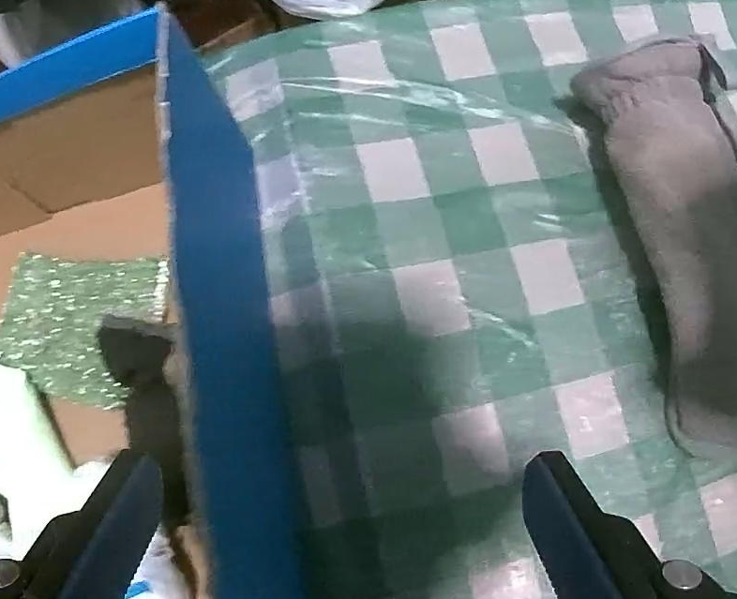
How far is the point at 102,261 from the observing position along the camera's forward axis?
277mm

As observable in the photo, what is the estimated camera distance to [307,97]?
28.9 cm

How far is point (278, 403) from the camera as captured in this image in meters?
0.226

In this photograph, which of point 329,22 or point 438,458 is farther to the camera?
point 329,22

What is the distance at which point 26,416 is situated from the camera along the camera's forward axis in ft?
0.779

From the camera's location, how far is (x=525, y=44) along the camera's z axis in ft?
0.984

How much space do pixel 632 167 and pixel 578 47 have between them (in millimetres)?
106

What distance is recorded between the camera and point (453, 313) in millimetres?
255

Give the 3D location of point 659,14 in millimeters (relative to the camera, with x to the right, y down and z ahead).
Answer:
(187, -180, 299)

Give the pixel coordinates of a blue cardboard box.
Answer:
[221,272]

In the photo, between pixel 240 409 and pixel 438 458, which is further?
pixel 438 458

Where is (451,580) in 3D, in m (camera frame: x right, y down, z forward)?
(0.035, 0.115, 0.213)

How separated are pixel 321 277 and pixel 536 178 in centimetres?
12.1

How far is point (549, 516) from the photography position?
3.80 inches

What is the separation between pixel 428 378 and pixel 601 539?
16.3 cm

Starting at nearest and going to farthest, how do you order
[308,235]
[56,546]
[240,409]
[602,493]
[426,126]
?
[56,546] < [240,409] < [602,493] < [308,235] < [426,126]

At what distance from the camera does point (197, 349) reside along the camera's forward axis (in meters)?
0.145

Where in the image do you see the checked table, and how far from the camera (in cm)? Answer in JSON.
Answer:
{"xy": [437, 253], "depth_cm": 26.4}

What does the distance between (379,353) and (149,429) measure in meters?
0.103
